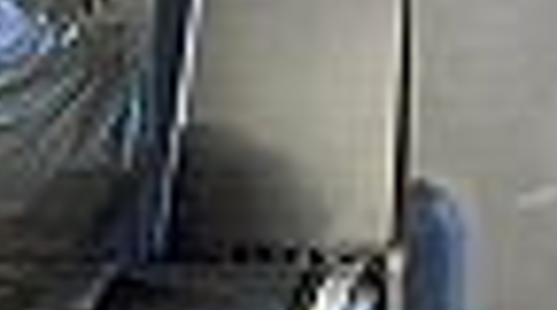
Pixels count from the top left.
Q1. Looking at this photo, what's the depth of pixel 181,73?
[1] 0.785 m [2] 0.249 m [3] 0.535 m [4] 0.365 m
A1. [3]

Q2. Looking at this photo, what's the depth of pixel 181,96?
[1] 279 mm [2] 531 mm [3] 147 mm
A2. [2]

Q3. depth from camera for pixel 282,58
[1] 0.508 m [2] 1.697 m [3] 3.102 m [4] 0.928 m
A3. [1]

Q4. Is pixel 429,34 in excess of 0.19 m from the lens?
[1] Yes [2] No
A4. [1]

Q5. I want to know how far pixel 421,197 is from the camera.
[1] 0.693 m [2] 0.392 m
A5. [2]

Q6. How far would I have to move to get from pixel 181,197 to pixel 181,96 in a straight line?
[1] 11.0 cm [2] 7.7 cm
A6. [2]

